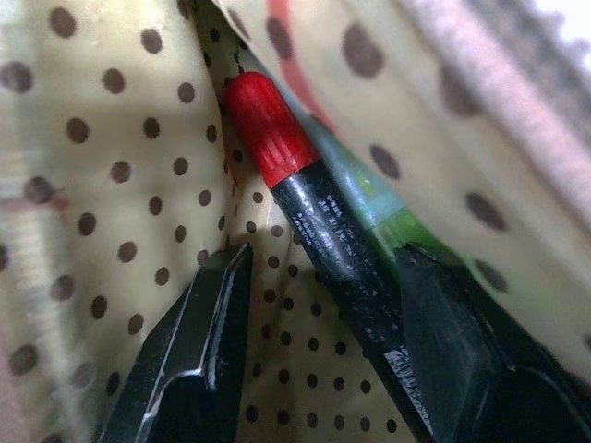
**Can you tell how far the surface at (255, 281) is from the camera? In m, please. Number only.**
0.109

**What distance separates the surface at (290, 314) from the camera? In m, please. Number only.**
0.113

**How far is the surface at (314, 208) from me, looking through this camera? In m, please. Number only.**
0.102

